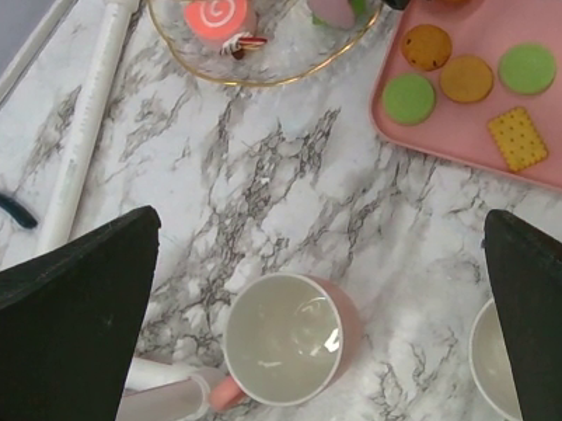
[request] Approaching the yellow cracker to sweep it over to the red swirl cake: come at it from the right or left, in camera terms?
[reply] right
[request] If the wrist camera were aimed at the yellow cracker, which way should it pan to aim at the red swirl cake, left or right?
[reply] left
